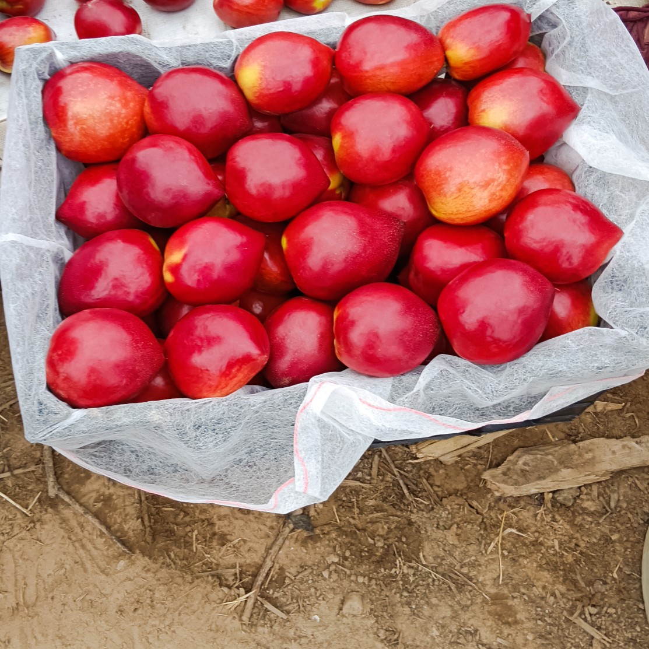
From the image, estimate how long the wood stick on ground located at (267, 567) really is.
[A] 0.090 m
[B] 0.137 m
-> A
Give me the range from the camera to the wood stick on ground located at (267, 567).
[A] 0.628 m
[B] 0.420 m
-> A
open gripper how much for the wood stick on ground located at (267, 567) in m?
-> 0.007 m
